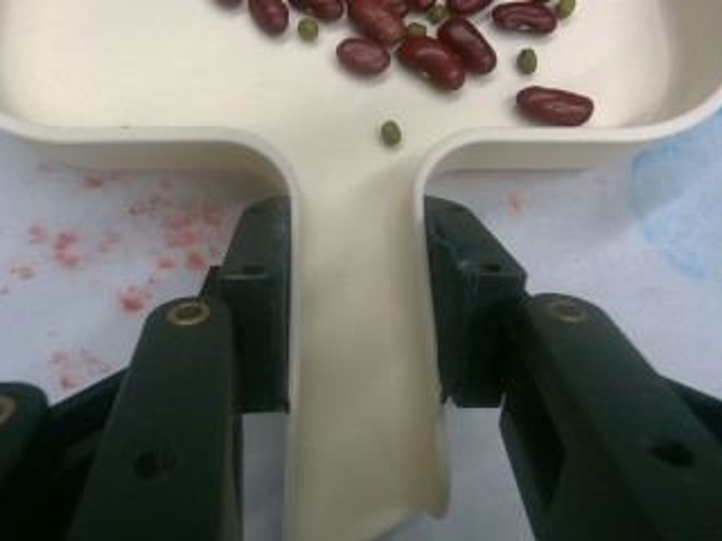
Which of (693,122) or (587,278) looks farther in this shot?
(587,278)

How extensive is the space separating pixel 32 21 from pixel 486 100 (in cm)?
10.3

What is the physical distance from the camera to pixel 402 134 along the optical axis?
10.8 centimetres

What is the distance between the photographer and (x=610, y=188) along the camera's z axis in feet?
0.41

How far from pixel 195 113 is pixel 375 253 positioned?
5.0 centimetres

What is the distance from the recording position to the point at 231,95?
0.10 metres

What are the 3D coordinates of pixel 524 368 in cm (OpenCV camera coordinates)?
(2.2, 1.3, 6.7)

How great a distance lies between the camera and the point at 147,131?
83mm

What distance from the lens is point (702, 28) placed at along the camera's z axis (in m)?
0.11

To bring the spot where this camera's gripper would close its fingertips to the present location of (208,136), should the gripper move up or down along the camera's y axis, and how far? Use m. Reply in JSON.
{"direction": "up", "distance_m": 0.019}

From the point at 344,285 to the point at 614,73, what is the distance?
8.0 centimetres

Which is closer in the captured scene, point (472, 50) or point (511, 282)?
point (511, 282)

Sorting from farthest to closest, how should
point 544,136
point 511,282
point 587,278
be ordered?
point 587,278 > point 544,136 > point 511,282

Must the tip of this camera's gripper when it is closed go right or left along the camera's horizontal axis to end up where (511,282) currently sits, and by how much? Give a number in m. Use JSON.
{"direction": "right", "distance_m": 0.024}

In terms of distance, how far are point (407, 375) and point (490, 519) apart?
3.9cm

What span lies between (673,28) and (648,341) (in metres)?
0.07

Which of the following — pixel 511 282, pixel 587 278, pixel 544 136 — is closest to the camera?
pixel 511 282

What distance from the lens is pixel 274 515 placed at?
0.314 ft

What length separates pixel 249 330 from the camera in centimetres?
6.5

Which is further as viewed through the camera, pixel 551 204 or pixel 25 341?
pixel 551 204

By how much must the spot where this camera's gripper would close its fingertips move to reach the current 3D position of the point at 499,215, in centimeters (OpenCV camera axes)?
(3.6, -0.9, 1.3)

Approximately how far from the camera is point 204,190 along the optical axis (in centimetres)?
11.4

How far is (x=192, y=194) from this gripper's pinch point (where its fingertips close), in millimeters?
40

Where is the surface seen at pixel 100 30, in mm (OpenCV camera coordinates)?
(-58, -54, 105)

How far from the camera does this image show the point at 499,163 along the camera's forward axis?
10.5 cm

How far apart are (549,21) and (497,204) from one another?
0.04 meters

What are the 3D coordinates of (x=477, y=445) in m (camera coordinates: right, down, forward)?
(0.025, 0.038, 0.107)
